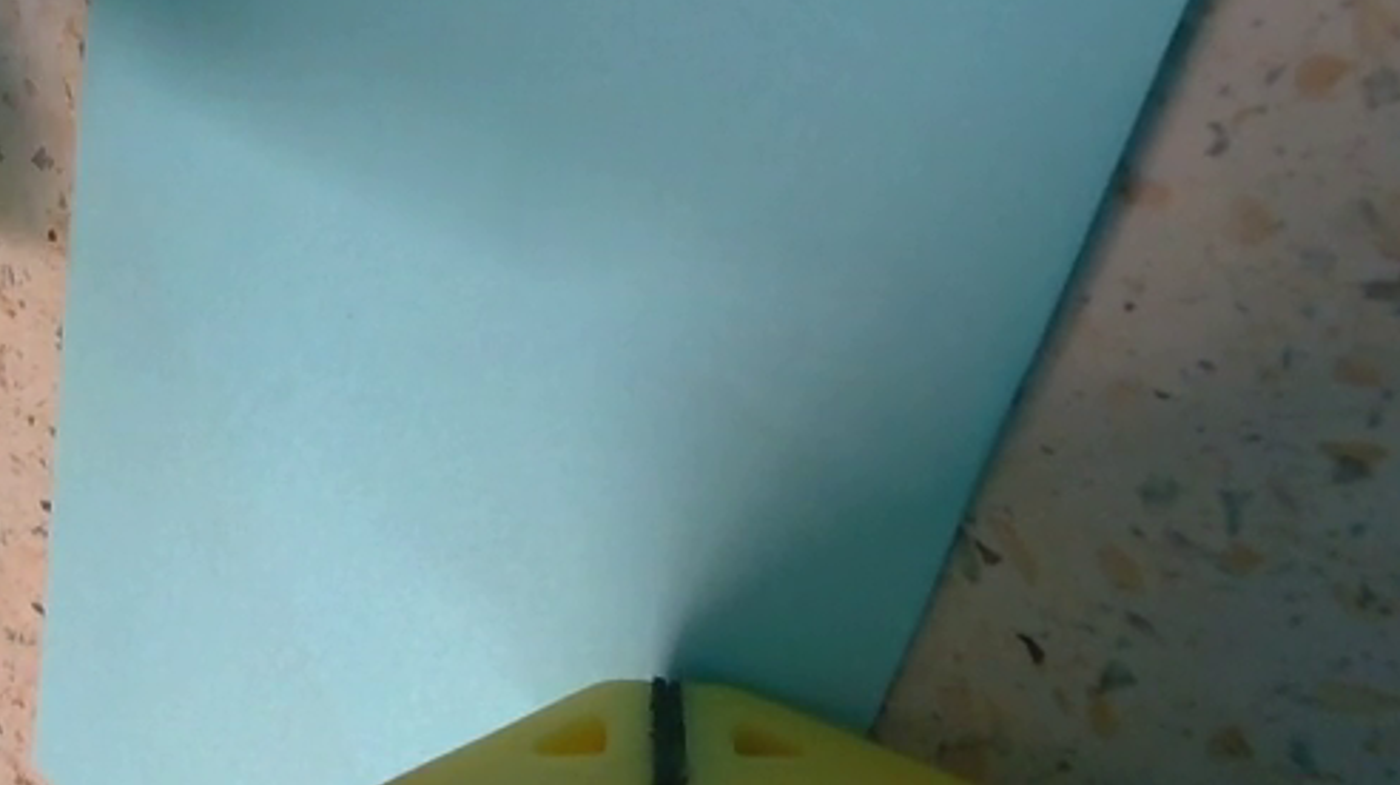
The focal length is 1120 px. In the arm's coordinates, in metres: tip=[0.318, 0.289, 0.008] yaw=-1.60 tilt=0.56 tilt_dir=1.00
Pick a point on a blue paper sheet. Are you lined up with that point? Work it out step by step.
Blue paper sheet: pixel (630, 41)
Spot straight below the gripper: (686, 735)
Offset right in the picture ≈ -0.003 m
Offset up in the picture ≈ 0.057 m
Picture right, in the arm's axes = (cos(yaw), sin(yaw)) = (cos(-1.60), sin(-1.60)) = (-0.029, -1.000)
Picture up, in the arm's axes = (-sin(yaw), cos(yaw)) = (1.000, -0.029)
Move = offset right * picture right + offset up * picture up = -0.003 * (-0.029, -1.000) + 0.057 * (1.000, -0.029) = (0.057, 0.001) m
New position = tip + move = (0.318, 0.289) + (0.057, 0.001) = (0.375, 0.290) m
Distance to move = sqrt(0.057^2 + 0.001^2) = 0.057 m
Lined up (within 0.02 m)? 0.057 >= 0.02, so no
